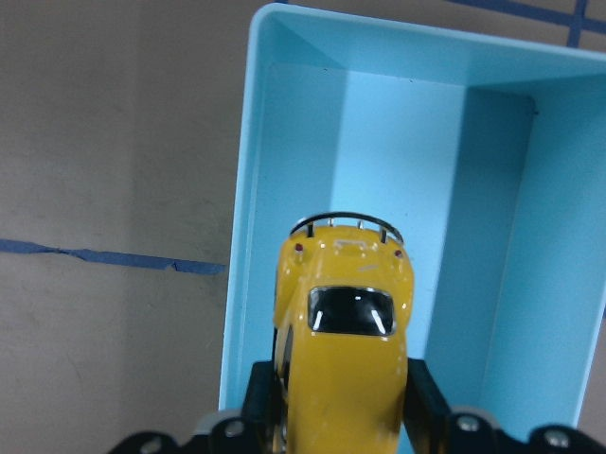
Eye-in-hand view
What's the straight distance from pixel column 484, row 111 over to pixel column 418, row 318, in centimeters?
18.0

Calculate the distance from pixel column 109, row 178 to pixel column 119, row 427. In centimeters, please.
21.4

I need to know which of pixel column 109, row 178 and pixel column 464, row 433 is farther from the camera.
pixel column 109, row 178

